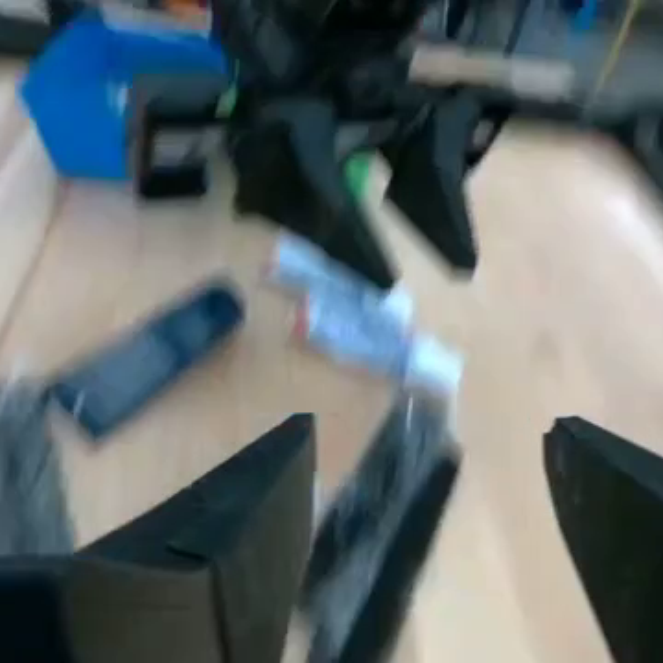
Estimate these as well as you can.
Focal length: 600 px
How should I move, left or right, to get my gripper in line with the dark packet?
That's left.
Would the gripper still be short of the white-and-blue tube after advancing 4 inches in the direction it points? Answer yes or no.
yes
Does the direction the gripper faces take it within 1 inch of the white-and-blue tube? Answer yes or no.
no
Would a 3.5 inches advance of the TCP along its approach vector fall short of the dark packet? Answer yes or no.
yes
